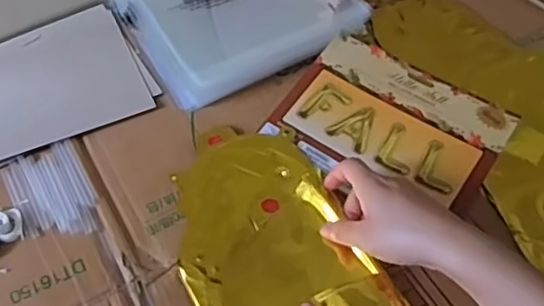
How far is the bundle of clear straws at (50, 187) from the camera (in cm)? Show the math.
Edges: (50, 145), (87, 234)
Actual size ≈ 8.6 cm
Apparent size = √((87 − 50)² + (234 − 145)²) = 96 px
Focal length ≈ 610 px
Depth = focal length × actual size ÷ apparent size = 610 × 8.6 ÷ 96 = 54.6 cm
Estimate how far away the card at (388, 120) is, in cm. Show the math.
Edges: (300, 82), (483, 177)
Actual size ≈ 19.2 cm
Apparent size = √((483 − 300)² + (177 − 82)²) = 206 px
Depth = focal length × actual size ÷ apparent size = 610 × 19.2 ÷ 206 = 56.9 cm
